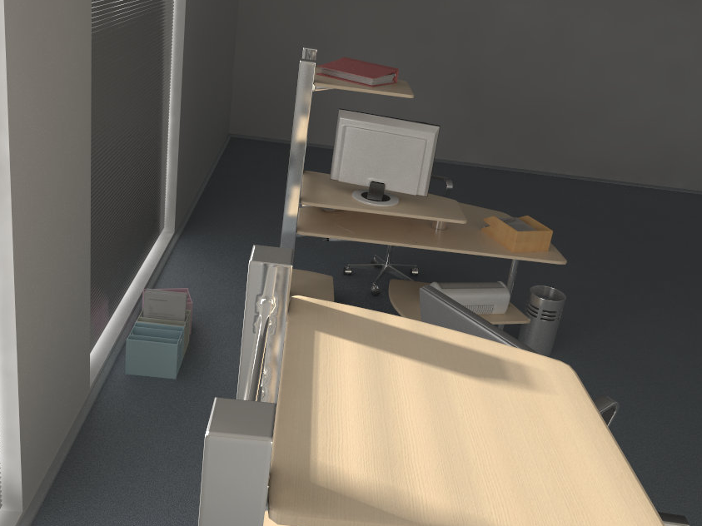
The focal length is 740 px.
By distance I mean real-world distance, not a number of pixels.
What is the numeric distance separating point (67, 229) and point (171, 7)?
2.26 m

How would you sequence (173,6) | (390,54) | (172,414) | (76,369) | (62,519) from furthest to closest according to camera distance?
(390,54) > (173,6) > (172,414) > (76,369) > (62,519)

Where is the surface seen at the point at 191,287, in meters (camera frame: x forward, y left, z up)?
(4.58, 0.99, -0.15)

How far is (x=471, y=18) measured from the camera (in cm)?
767

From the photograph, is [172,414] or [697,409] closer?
[172,414]

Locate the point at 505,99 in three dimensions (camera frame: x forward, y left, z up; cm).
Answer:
(802, -169, 179)

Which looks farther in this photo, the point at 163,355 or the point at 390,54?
the point at 390,54

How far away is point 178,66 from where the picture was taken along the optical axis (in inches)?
188

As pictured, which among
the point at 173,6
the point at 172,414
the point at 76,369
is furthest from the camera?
the point at 173,6

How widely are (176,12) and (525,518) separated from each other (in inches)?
174

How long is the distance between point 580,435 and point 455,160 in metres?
7.42

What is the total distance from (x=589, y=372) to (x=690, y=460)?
790 millimetres

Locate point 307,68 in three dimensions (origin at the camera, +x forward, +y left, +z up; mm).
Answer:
(3366, 199, 893)

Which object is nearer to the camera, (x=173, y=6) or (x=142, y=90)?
(x=142, y=90)

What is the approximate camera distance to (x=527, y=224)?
404cm

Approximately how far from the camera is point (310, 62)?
3355 millimetres

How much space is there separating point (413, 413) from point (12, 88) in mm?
1665

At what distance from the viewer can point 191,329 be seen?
13.5ft

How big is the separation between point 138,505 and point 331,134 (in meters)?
5.81

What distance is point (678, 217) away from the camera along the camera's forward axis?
747 centimetres

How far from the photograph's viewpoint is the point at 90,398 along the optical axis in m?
3.37

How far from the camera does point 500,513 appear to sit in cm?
87

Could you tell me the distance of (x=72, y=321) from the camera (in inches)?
118
